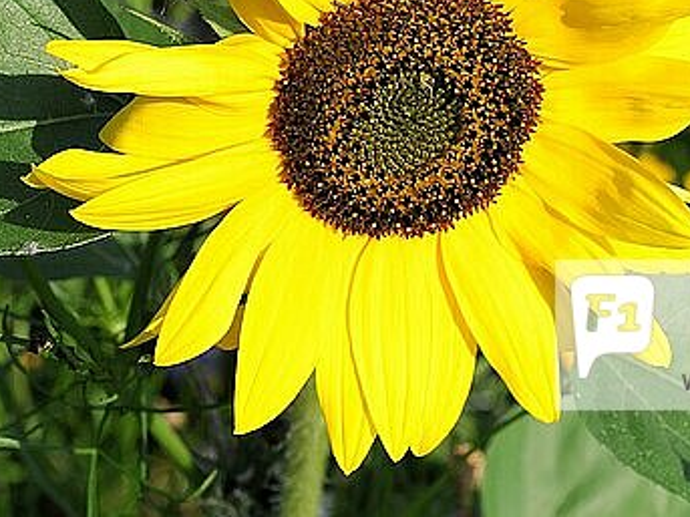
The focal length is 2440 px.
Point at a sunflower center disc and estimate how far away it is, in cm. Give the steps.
Position in the image: (405, 109)
Edges: (290, 190), (511, 31)
Size in pixels = √((511 - 290)² + (190 - 31)²) = 272 px
Physical size ≈ 5.7 cm
Distance from the camera = focal length × physical size / size in pixels = 2440 × 5.7 / 272 = 51.1 cm
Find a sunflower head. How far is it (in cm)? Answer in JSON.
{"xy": [407, 107], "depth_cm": 51.5}
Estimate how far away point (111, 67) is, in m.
0.455
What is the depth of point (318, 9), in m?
0.494
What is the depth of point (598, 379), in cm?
55.2
